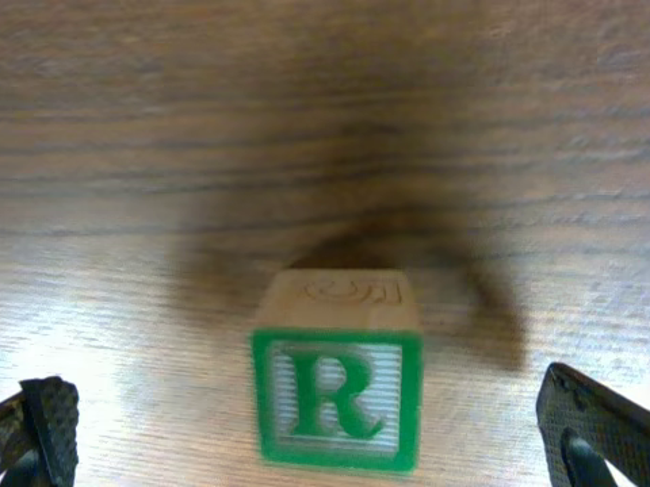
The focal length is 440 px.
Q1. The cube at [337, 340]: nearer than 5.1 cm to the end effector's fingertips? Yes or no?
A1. Yes.

